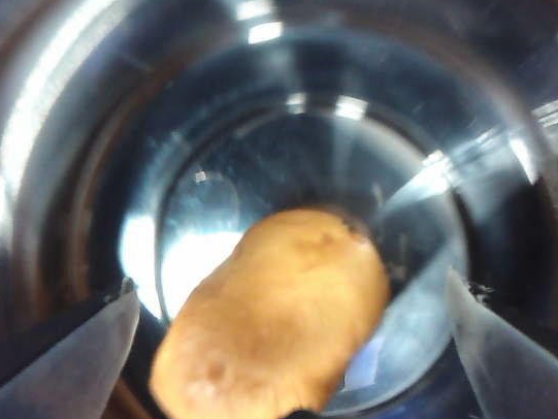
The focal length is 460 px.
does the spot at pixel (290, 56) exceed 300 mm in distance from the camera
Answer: no
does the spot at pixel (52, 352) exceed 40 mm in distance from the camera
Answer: yes
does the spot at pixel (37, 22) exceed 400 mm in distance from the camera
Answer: no
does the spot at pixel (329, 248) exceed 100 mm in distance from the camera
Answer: yes
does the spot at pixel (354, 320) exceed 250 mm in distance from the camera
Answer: no
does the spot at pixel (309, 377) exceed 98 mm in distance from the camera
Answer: yes
